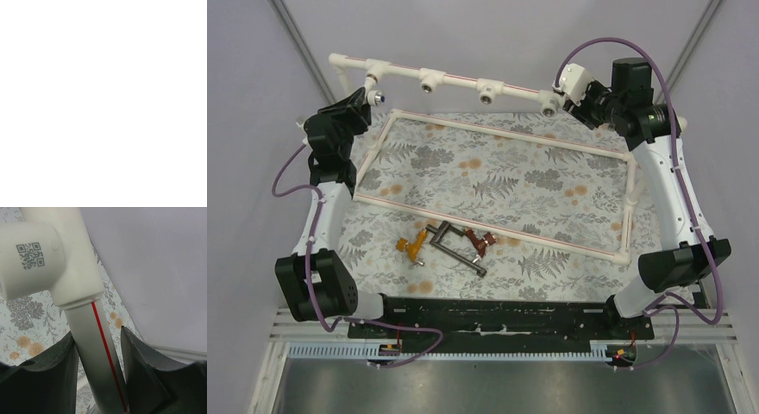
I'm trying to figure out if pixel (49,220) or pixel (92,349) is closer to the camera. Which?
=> Closer: pixel (49,220)
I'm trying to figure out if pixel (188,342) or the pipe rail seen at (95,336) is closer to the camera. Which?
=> Closer: the pipe rail seen at (95,336)
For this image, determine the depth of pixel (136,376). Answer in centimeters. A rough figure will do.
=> That's 8 cm.
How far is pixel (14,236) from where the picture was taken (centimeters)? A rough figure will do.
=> The depth is 7 cm.
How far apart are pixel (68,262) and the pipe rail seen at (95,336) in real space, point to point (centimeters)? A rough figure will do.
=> Looks like 5 cm.
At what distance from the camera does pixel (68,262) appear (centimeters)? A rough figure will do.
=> It's about 9 cm away.
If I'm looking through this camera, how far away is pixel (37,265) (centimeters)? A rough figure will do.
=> Depth: 8 cm.
